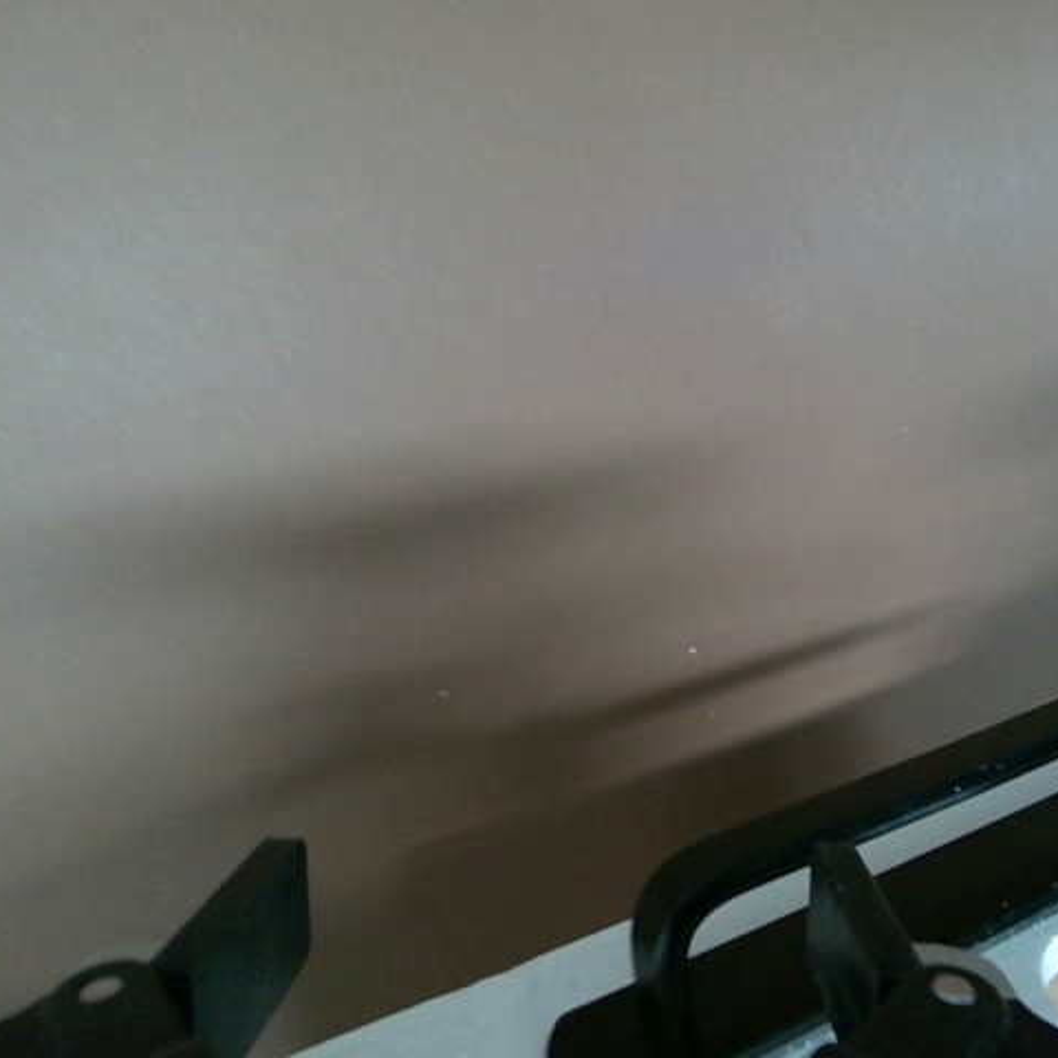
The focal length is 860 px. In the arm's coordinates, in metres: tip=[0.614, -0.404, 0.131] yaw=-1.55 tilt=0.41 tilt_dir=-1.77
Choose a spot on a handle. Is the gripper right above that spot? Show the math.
Handle: at (752, 854)
Where the gripper would land: (425, 658)
Error right in the image ≈ 0.046 m
Error up in the image ≈ -0.012 m
Image right, in the arm's axes = (cos(yaw), sin(yaw)) = (cos(-1.55), sin(-1.55)) = (0.021, -1.000)
Image up, in the arm's axes = (-sin(yaw), cos(yaw)) = (1.000, 0.021)
Move = error right × image right + error up × image up = 0.046 × (0.021, -1.000) + (-0.012) × (1.000, 0.021) = (-0.011, -0.046) m
Target = tip + move = (0.614, -0.404) + (-0.011, -0.046) = (0.603, -0.450) m
Length of the move = √((-0.011)² + (-0.046)²) = 0.047 m
Lined up (within 0.02 m)? 0.047 ≥ 0.02, so no
